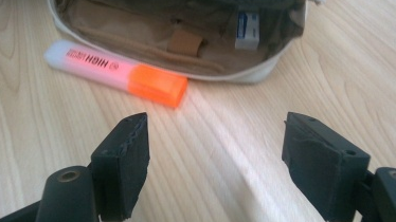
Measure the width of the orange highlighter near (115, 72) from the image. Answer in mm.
22
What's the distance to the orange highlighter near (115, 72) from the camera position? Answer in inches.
6.9
